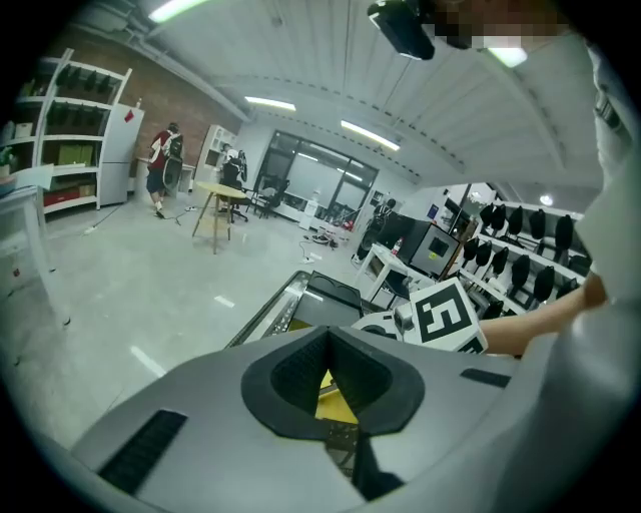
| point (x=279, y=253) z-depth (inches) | 89 |
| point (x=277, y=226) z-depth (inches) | 135 |
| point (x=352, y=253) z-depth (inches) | 151 |
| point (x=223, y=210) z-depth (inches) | 106 |
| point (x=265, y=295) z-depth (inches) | 54 |
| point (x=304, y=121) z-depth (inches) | 134 |
